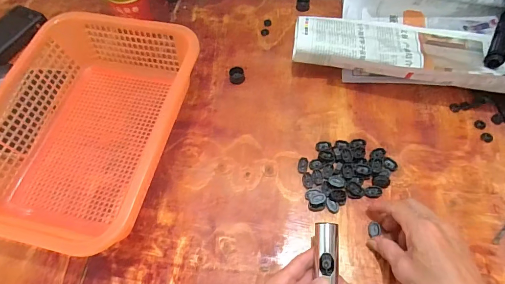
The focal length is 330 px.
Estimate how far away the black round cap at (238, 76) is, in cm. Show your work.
Edge pixels: (237, 66), (237, 84)
True size ≈ 3.1 cm
Size in pixels = 84 - 66 = 18 px
Depth = focal length × true size / size in pixels = 330 × 3.1 / 18 = 56.8 cm
